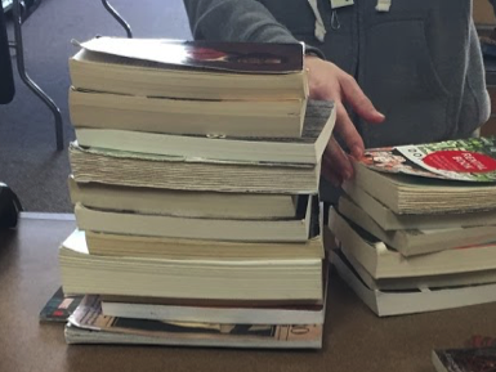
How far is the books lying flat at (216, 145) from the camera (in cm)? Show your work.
Opposite edges: (72, 147), (334, 118)
Actual span ≈ 23.4 cm
Apparent span = √((334 - 72)² + (147 - 118)²) = 264 px
Focal length ≈ 950 px
Depth = focal length · actual span / apparent span = 950 · 23.4 / 264 = 84.2 cm
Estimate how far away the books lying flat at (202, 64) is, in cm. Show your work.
Opposite edges: (69, 64), (304, 75)
Actual span ≈ 20.7 cm
Apparent span = √((304 - 69)² + (75 - 64)²) = 235 px
Depth = focal length · actual span / apparent span = 950 · 20.7 / 235 = 83.7 cm
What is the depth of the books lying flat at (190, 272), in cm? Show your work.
Opposite edges: (58, 262), (322, 278)
Actual span ≈ 24.8 cm
Apparent span = √((322 - 58)² + (278 - 262)²) = 264 px
Depth = focal length · actual span / apparent span = 950 · 24.8 / 264 = 89.2 cm
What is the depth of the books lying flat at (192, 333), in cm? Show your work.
Opposite edges: (65, 320), (322, 327)
Actual span ≈ 24.8 cm
Apparent span = √((322 - 65)² + (327 - 320)²) = 257 px
Depth = focal length · actual span / apparent span = 950 · 24.8 / 257 = 91.7 cm
